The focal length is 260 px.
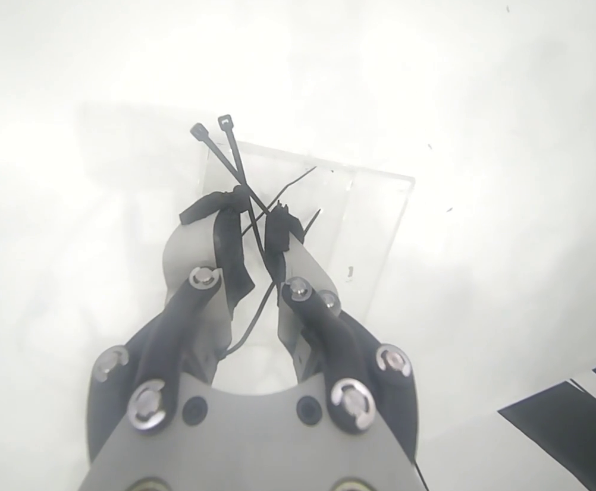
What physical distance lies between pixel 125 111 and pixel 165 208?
5.0cm

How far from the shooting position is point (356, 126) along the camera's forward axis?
15.0 centimetres

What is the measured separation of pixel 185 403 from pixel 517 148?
0.768 feet

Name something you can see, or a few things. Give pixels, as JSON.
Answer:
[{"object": "clear plate", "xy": [361, 217]}]

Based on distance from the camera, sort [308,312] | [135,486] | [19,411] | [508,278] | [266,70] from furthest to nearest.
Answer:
[508,278] → [19,411] → [266,70] → [308,312] → [135,486]

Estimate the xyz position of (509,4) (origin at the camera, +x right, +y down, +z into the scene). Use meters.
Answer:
(0.113, -0.133, 0.153)

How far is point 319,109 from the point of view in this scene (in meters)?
0.14

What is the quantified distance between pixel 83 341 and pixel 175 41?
0.17m

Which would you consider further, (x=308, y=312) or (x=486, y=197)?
(x=486, y=197)

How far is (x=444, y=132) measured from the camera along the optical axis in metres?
0.17

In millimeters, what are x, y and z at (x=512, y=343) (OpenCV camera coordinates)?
(180, 82, 272)

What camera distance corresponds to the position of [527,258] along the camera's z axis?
236 millimetres

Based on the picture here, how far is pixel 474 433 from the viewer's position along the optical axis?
33.1 centimetres

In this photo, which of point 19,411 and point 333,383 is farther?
point 19,411

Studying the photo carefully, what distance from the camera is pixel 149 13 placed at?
99 mm

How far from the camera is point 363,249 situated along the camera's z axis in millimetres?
183

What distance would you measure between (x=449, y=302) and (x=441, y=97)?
0.486ft

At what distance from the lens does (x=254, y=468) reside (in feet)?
0.17
